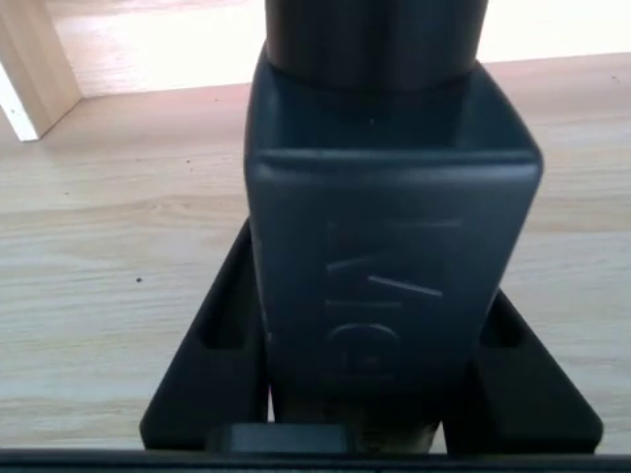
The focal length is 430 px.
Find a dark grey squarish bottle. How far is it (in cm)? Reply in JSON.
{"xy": [393, 158], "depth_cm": 5.0}
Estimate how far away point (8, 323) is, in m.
0.209
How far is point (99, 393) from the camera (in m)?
0.174
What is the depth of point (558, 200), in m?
0.254
